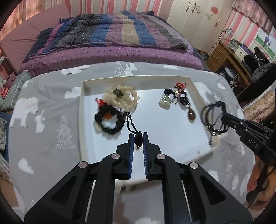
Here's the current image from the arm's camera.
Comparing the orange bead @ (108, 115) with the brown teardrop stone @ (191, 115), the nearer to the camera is the orange bead.
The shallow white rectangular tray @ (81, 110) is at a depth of 20.9 cm.
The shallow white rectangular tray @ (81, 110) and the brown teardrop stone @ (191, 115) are 28.1 cm apart.
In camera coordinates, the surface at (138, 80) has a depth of 27.4 cm.
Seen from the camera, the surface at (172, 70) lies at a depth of 35.9 cm.
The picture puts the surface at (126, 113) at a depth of 24.3 cm.
